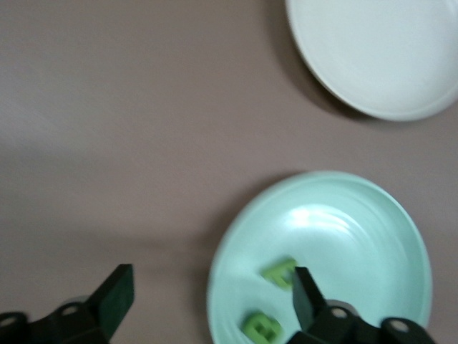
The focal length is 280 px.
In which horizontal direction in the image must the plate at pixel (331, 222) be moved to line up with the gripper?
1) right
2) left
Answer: 2
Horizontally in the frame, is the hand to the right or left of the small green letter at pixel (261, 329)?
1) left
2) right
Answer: 1
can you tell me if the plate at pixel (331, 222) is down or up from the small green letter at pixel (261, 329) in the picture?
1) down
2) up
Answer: 2
